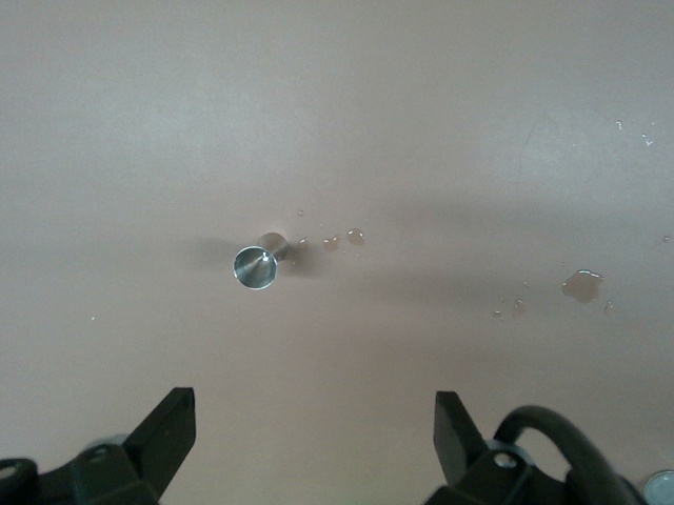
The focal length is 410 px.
What's the range from the camera to the point at (x=391, y=210)? No need to be exact.
About 54 cm.
Depth of the point at (x=171, y=319) from the viewer? No need to be exact.
About 58 cm.
How far does the point at (x=489, y=197) lie from the point of view of this shot? No need to be exact.
It's roughly 54 cm from the lens.
Using depth, how far is the point at (x=489, y=197) from the point at (x=532, y=448)? No need to be exact.
~40 cm
